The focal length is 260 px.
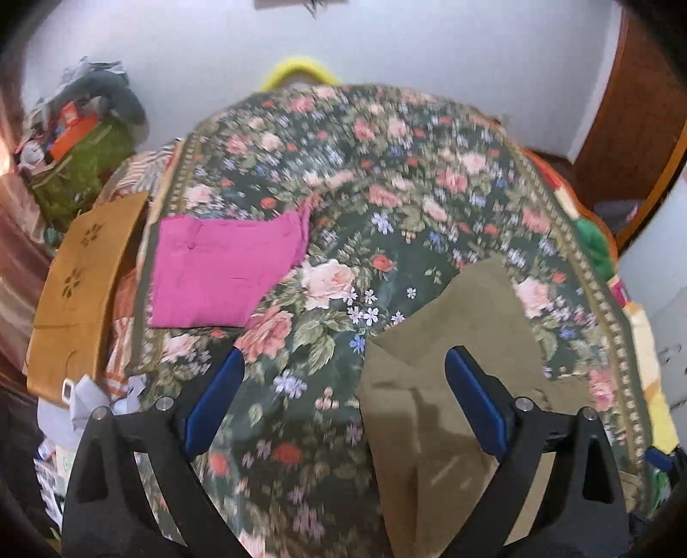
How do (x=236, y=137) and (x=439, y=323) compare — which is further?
(x=236, y=137)

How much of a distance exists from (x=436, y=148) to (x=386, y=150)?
9.9cm

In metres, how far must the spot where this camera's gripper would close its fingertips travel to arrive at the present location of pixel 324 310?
0.103

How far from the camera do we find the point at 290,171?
1.506 ft

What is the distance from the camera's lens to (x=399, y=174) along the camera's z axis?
37.4 centimetres

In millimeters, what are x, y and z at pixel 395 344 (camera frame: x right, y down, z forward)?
(43, 57, 216)

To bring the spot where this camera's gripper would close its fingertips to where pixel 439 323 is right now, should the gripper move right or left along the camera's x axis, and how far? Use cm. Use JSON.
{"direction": "right", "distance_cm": 8.2}

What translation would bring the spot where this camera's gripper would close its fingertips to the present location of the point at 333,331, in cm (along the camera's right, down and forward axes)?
(-1.0, 1.3, 9.6)

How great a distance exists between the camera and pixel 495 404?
0.220 ft

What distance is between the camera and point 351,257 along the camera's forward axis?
260 millimetres

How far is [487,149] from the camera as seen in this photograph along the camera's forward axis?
1.379ft

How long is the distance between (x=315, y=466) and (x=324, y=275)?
0.171 metres

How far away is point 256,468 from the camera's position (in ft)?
0.528

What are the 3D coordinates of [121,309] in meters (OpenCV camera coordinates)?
(-0.414, 0.061, 0.354)

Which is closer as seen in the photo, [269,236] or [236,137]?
[269,236]

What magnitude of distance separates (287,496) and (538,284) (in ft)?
1.196

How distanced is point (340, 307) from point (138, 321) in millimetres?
287

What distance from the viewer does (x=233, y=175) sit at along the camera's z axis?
0.427 meters

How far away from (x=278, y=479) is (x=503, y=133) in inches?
27.32

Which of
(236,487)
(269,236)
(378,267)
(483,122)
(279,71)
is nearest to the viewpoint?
(236,487)

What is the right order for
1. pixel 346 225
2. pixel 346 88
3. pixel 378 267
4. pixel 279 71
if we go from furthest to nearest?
pixel 279 71 → pixel 346 88 → pixel 346 225 → pixel 378 267

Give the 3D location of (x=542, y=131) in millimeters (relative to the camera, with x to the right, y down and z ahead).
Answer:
(1455, -1071, 1318)

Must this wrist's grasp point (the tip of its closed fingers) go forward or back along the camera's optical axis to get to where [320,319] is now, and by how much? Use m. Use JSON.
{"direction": "forward", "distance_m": 0.097}

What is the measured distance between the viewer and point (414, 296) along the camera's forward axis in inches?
9.64

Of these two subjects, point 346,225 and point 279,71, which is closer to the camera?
point 346,225

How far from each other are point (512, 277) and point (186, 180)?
1.850 ft

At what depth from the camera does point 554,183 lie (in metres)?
0.372
